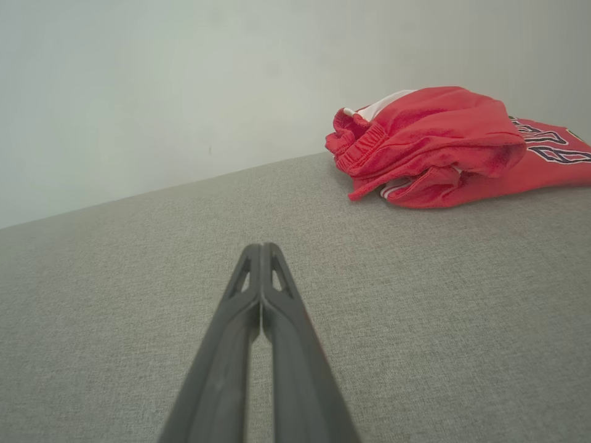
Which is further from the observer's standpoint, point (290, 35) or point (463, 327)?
point (290, 35)

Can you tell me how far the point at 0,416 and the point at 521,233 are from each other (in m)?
0.396

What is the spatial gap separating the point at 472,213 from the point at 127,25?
1.929 feet

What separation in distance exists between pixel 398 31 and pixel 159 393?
0.628 metres

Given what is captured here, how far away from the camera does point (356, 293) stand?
21.3cm

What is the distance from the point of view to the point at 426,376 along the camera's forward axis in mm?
162

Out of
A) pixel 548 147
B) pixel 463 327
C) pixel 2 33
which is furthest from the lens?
pixel 2 33

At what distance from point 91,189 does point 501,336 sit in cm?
73.4

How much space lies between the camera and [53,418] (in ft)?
0.543

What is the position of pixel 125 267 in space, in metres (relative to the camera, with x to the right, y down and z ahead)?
(-0.163, 0.044, 0.274)

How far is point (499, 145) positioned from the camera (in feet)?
0.786

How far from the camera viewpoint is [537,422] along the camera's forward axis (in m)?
0.137

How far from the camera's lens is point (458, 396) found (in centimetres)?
15.1

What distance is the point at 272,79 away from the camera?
564mm

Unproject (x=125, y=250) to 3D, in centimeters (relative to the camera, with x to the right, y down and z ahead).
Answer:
(-17.8, 2.9, 30.1)

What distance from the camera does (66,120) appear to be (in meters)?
0.557

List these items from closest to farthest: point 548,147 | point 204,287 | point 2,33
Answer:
point 204,287
point 548,147
point 2,33

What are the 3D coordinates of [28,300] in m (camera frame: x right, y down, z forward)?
(-0.254, 0.074, 0.258)

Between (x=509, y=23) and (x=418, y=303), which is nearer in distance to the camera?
(x=418, y=303)

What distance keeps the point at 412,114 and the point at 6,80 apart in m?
0.693

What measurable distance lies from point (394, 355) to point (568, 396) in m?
0.083

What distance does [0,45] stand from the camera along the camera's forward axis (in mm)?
488

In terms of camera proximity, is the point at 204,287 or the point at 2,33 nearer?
the point at 204,287
